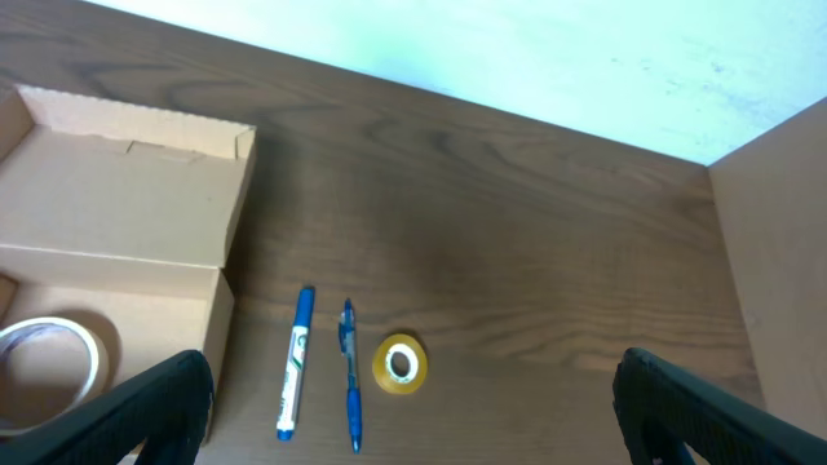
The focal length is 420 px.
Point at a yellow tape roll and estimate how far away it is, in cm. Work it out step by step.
Location: (401, 382)
Opposite edges: (399, 335), (399, 393)
Apparent size = 393 - 335 = 58 px
Physical size ~ 5.6 cm
Distance = focal length * physical size / apparent size = 420 * 5.6 / 58 = 40.6 cm
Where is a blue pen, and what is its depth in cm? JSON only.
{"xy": [293, 370], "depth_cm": 39.7}
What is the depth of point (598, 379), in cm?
48.6
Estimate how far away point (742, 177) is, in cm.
62.2
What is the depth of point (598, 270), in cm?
54.7
